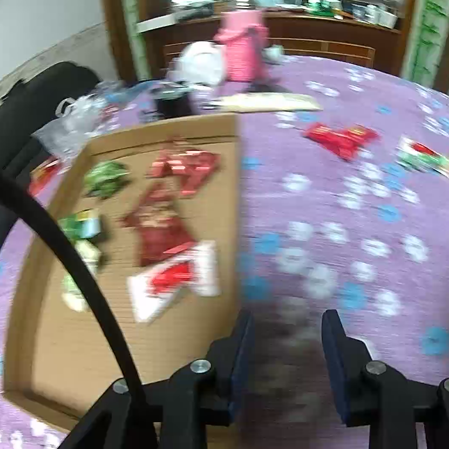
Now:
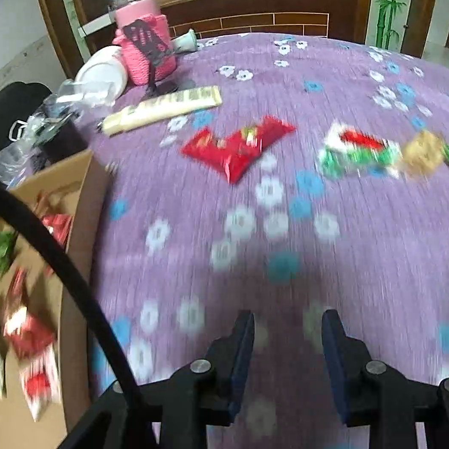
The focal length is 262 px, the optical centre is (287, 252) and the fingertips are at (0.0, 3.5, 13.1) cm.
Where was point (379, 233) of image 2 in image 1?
[440, 205]
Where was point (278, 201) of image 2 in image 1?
[377, 177]
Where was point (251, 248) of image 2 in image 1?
[366, 200]
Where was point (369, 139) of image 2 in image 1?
[429, 150]
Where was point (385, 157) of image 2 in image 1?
[439, 162]
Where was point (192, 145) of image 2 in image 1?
[312, 131]
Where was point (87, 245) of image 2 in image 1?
[233, 180]
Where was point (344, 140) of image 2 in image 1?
[413, 148]
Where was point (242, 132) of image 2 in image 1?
[350, 130]
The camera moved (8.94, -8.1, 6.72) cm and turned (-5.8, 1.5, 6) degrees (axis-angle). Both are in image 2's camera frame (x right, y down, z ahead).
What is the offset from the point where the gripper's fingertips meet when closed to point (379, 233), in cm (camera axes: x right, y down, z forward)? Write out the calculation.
Match in image 1: (440, 205)
Lens distortion: too large to triangulate
Estimated depth ~ 18.5 cm
Right of the camera ~ 6.8 cm
Down from the camera ~ -1.4 cm
From the fingertips = (right, down, depth) - fingertips = (6.8, -1.4, 18.5) - (0.0, 3.5, 13.1) = (6.8, -4.9, 5.4) cm
Would closing now pinch that exact spot? no
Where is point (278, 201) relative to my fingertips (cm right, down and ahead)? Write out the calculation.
Match in image 1: (377, 177)
Lens distortion: too large to triangulate
Estimated depth ~ 19.5 cm
Right of the camera = (x - centre x) * depth / focal length = (278 - 287) * 19.5 / 262 = -0.7 cm
Down from the camera = (y - centre y) * depth / focal length = (201 - 252) * 19.5 / 262 = -3.8 cm
From the fingertips = (right, down, depth) - fingertips = (-0.7, -3.8, 19.5) - (0.0, 3.5, 13.1) = (-0.7, -7.3, 6.4) cm
Would closing now pinch that exact spot? no
